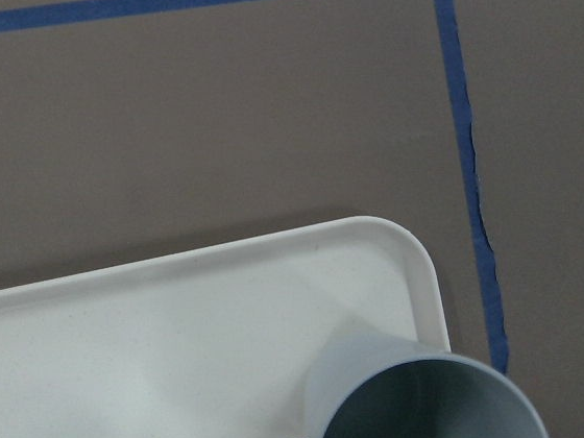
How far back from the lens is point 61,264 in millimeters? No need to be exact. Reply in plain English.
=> The camera is 221mm from point 61,264.
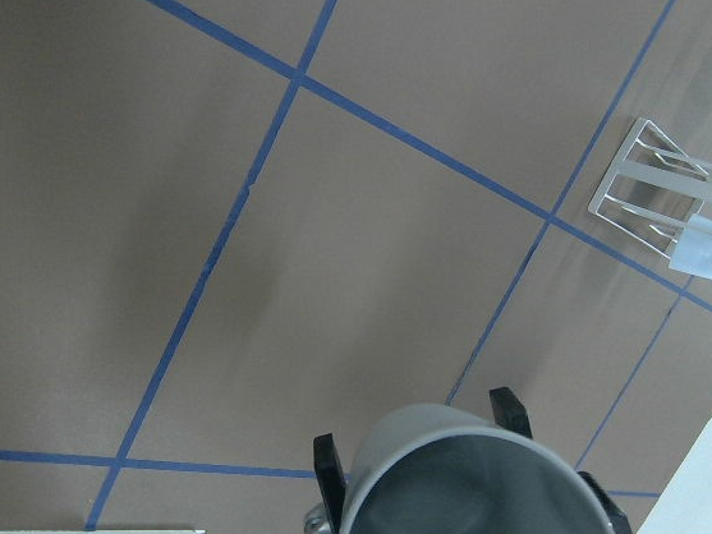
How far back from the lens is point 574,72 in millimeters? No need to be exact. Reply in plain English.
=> The camera is 665mm from point 574,72.
